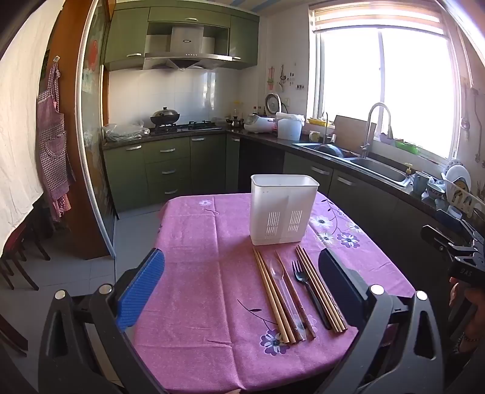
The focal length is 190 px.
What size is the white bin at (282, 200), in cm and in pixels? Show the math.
True span ~ 16.3 cm
Edge pixels: (284, 174), (284, 242)
Span in pixels = 242 - 174 = 68 px
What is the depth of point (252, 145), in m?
1.552
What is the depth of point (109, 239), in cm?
117.5
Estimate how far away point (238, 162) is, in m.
1.827
